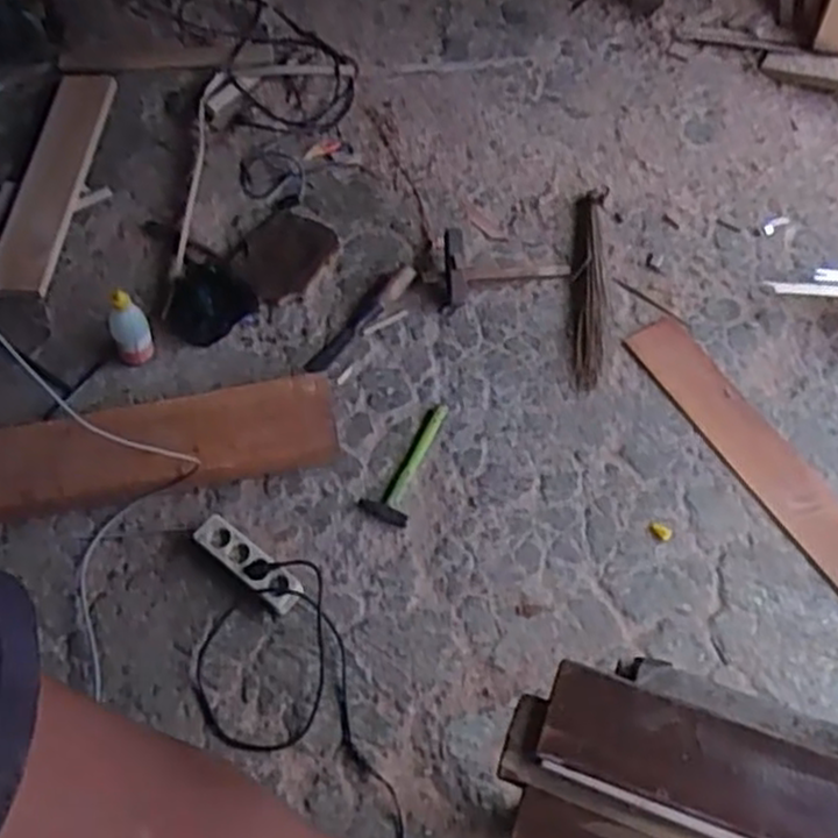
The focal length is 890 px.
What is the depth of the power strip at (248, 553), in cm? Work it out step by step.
Endpoints: (204, 522), (295, 604)
True size: about 20.2 cm
Size in the image = sqrt((295 - 204)^2 + (604 - 522)^2) = 122 px
Distance from the camera = focal length * true size / size in the image = 890 * 20.2 / 122 = 147.4 cm
